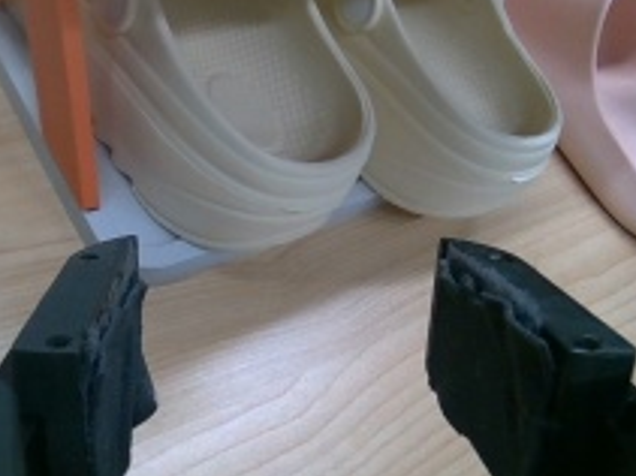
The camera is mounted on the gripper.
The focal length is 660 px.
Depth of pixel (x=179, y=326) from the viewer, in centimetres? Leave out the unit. 23.6
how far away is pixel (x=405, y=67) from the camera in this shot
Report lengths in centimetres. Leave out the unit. 27.5
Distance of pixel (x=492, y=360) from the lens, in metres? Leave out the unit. 0.092
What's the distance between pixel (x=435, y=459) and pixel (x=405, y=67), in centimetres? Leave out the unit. 15.5
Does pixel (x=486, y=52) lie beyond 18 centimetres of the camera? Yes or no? Yes
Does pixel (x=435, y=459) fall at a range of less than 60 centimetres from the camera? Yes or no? Yes
